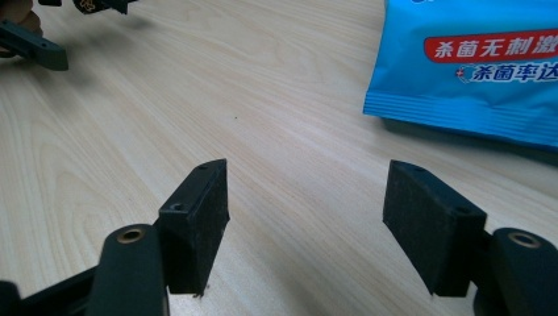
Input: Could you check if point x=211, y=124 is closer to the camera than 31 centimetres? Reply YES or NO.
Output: YES.
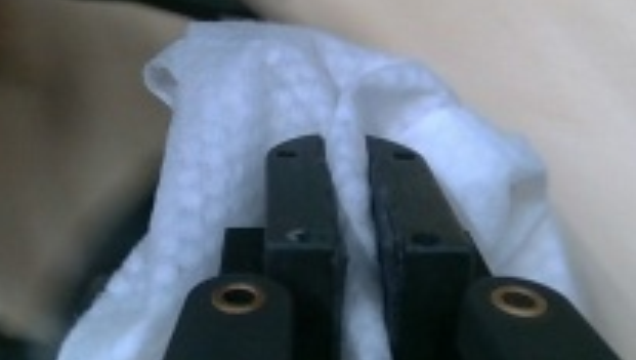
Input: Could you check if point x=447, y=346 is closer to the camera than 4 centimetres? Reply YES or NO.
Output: NO.
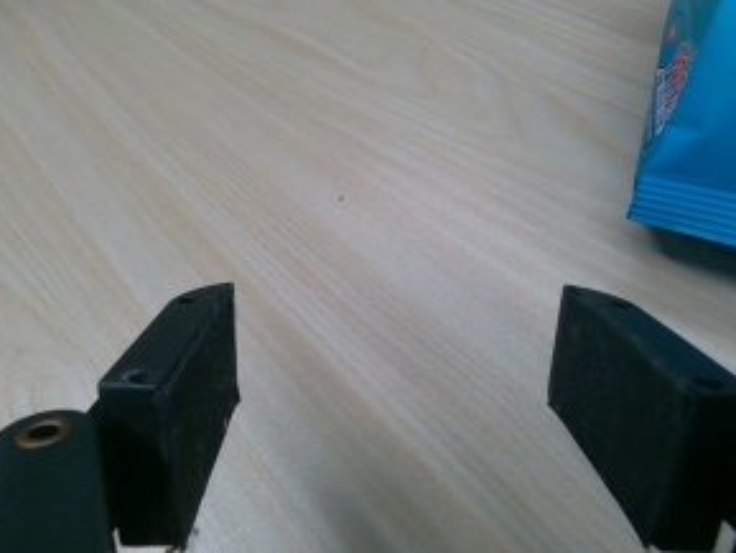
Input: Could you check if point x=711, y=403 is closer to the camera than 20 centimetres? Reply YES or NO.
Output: YES.
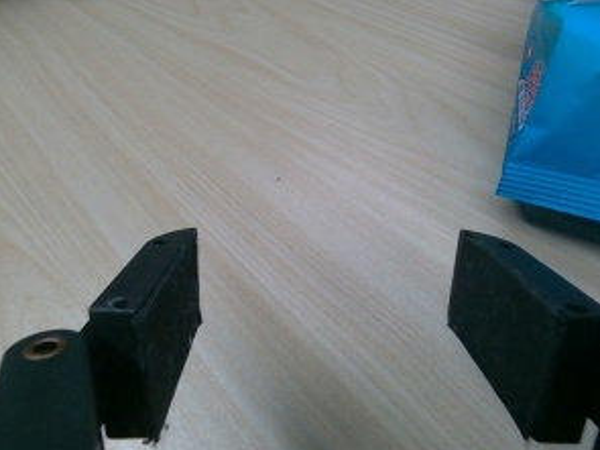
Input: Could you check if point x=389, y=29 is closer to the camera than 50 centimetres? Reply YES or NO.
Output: YES.
